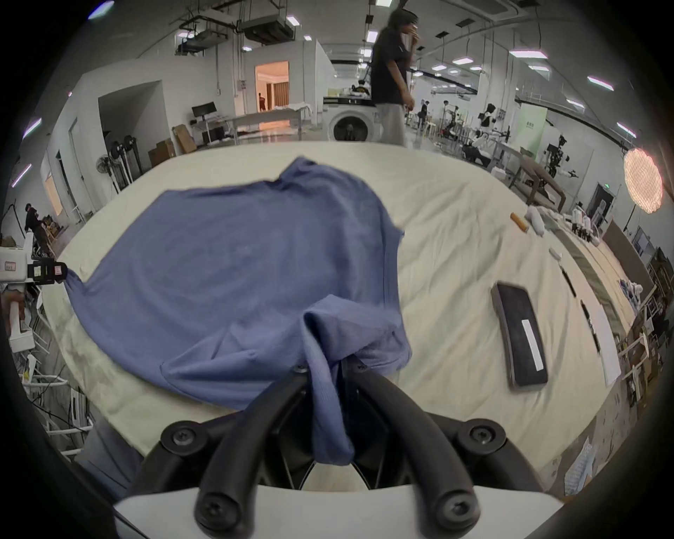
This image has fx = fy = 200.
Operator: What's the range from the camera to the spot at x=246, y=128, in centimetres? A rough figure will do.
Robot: I'd estimate 505 centimetres.
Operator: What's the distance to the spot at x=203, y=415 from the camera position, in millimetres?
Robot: About 137 millimetres from the camera.
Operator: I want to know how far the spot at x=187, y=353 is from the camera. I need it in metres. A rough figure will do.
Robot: The depth is 0.13 metres.
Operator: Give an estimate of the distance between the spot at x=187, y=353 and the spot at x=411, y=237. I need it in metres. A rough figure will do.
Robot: The distance is about 0.35 metres.
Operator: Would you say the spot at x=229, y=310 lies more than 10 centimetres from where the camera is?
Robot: Yes
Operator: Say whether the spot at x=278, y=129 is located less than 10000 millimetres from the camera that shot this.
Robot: Yes
